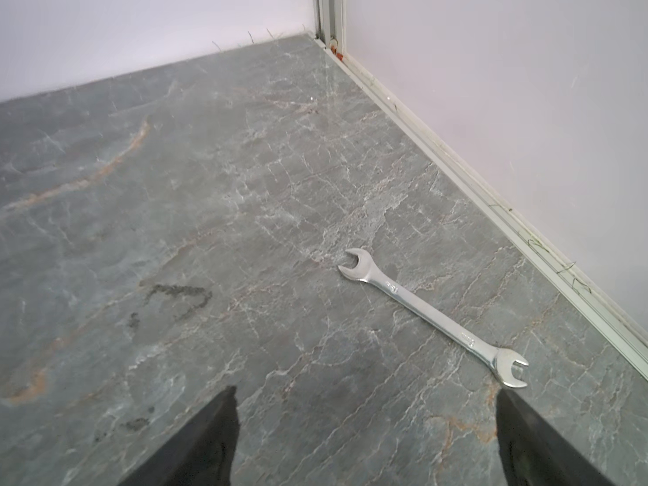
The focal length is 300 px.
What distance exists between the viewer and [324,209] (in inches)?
9.61

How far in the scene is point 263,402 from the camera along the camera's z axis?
17.4cm

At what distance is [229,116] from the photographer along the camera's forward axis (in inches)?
12.53

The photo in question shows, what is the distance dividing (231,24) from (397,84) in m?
0.232

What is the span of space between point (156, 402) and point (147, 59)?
38.8 centimetres

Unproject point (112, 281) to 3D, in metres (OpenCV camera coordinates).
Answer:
(-0.140, 0.024, 0.224)

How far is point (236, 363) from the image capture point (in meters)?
0.186

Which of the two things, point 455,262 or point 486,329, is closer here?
point 486,329

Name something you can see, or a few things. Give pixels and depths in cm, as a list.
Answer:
- silver double-ended wrench [433,317]: 18.5 cm

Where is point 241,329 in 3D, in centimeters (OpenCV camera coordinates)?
(-5.0, 5.1, 19.7)

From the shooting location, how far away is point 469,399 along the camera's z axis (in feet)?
0.530

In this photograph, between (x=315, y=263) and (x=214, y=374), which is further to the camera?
(x=315, y=263)

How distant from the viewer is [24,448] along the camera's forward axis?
17.6cm

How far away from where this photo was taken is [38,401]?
0.187m

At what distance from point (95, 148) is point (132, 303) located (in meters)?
0.167

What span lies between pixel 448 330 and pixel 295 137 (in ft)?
0.705

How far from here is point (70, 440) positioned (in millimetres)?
175
